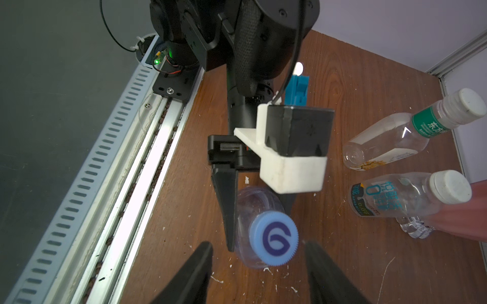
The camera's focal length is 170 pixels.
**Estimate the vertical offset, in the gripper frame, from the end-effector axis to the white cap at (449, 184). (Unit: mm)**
Down 48mm.

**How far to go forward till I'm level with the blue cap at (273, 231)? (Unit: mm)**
About 19mm.

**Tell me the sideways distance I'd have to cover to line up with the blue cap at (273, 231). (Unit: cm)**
Right 1.4cm.

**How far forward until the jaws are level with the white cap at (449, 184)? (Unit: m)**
About 0.125m.

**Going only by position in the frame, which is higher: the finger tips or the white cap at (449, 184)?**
The white cap at (449, 184).

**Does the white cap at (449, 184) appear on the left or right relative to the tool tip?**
Right.

